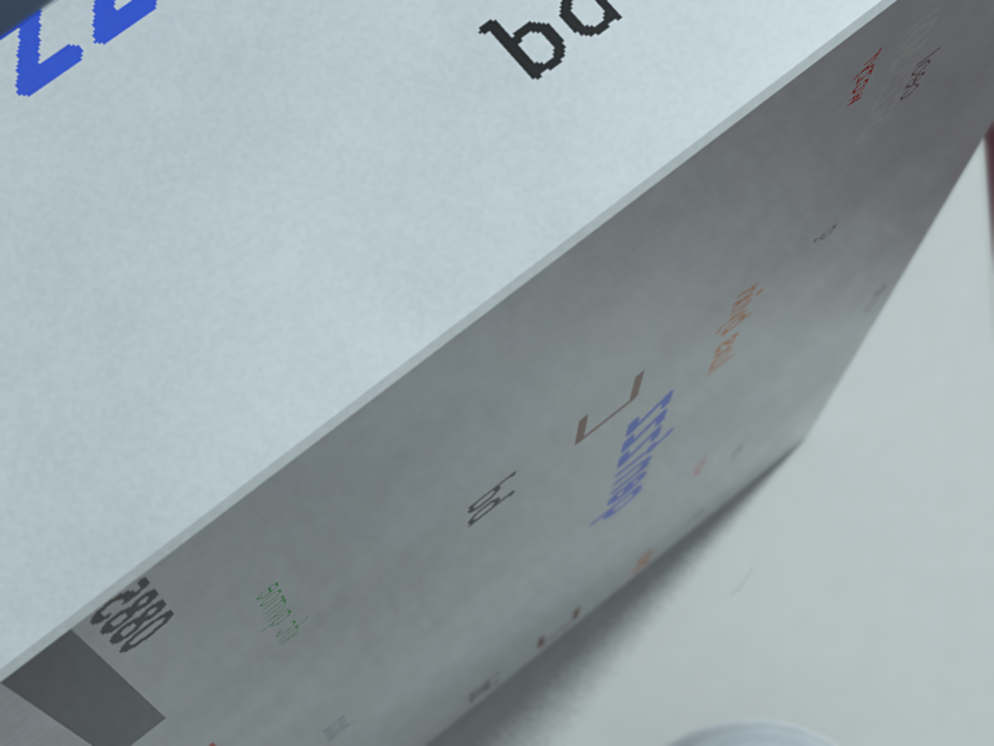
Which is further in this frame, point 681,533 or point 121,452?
point 681,533

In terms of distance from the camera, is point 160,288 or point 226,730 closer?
point 160,288

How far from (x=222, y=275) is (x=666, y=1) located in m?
0.055

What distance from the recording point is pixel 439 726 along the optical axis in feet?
1.486

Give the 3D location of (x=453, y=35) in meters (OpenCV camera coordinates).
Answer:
(-0.005, -0.036, 0.213)

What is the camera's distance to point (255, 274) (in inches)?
8.04

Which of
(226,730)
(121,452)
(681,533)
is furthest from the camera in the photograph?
(681,533)

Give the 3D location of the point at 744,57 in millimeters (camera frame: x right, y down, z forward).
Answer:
(26, -33, 212)

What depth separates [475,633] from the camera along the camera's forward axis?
0.377m

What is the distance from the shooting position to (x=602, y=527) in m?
0.379

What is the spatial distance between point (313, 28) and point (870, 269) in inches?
6.34

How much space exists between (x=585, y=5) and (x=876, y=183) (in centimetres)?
8.9

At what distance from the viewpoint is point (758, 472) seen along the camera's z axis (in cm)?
47.9

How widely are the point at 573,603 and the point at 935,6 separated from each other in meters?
0.233

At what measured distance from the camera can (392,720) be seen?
0.395 meters

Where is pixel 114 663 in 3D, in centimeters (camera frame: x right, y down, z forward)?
(-4.1, 3.1, 21.6)

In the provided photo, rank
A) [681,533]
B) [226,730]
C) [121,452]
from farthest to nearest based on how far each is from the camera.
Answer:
[681,533]
[226,730]
[121,452]

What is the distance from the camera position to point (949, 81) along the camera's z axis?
267 mm

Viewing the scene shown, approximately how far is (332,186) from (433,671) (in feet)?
0.617

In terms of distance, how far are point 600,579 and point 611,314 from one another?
20.3 centimetres

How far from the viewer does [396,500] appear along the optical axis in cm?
24.4

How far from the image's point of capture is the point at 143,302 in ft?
0.667
